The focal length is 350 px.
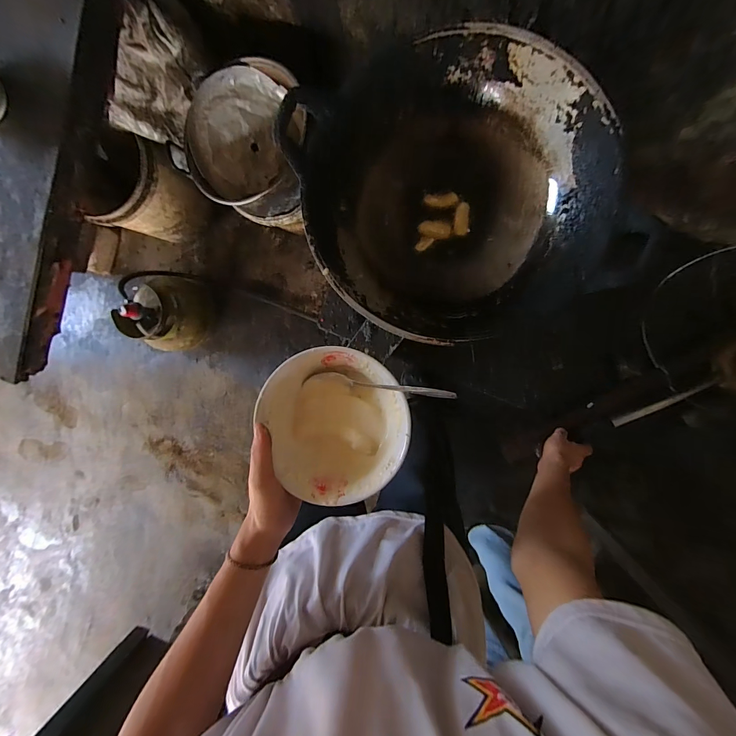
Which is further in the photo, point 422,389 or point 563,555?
point 563,555

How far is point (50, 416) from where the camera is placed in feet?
5.601

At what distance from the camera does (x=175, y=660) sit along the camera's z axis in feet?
1.085

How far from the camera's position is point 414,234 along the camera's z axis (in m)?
0.638

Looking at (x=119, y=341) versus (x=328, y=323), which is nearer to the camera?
(x=328, y=323)

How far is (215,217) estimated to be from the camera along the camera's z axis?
1.438m

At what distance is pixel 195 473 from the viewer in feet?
5.199

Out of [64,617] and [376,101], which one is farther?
[64,617]

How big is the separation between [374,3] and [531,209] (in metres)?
0.582

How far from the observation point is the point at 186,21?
0.941 metres

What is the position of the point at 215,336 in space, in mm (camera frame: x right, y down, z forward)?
(-646, -134, 1491)

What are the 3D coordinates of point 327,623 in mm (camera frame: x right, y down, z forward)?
(-46, 295, 407)

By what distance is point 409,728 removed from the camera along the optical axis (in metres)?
0.221

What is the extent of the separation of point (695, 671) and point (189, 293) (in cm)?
150.3

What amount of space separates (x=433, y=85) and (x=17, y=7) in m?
0.730

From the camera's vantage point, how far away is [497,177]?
0.600 m

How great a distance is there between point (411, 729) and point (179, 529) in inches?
71.36

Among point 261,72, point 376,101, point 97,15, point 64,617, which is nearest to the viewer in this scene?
point 376,101

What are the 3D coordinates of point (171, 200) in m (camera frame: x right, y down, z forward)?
(-0.679, -0.579, 1.220)

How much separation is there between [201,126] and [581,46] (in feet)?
2.822

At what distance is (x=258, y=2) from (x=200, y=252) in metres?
0.893

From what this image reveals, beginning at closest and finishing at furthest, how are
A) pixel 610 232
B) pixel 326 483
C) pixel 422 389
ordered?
pixel 422 389, pixel 326 483, pixel 610 232

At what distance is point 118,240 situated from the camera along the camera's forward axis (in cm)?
154.5
